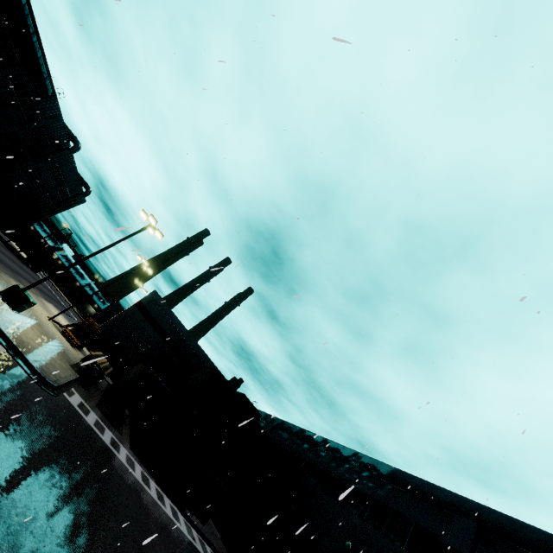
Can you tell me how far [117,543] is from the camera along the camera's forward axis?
857 centimetres

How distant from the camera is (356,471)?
2052 cm

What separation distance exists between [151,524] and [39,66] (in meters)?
42.2

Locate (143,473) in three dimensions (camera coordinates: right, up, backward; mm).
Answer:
(-8222, -12239, -17141)

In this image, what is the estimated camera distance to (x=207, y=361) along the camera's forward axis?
41219 millimetres

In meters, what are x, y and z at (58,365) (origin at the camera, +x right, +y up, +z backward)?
(-13.07, -5.36, -16.56)

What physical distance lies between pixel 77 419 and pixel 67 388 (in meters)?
3.07

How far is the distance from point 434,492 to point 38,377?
21.6m

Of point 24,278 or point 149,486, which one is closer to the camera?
point 149,486

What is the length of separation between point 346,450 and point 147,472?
48.9ft

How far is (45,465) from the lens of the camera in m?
8.20

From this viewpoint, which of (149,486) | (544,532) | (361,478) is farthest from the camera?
(361,478)

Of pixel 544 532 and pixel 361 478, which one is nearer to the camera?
pixel 544 532

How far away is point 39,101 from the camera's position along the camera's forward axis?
3378 centimetres

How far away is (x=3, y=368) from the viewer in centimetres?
1052

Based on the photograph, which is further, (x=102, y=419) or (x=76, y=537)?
(x=102, y=419)

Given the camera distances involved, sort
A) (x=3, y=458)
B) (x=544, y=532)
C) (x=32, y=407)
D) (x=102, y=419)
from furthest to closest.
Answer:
(x=102, y=419) → (x=544, y=532) → (x=32, y=407) → (x=3, y=458)

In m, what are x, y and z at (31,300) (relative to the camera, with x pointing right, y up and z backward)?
(-15.23, -1.48, -17.19)

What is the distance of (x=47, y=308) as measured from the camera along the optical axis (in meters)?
30.6

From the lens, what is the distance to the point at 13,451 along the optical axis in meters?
7.35

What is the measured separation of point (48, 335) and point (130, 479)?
1297 centimetres

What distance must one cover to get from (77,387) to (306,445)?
65.5ft

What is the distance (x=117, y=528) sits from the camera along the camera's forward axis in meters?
9.29
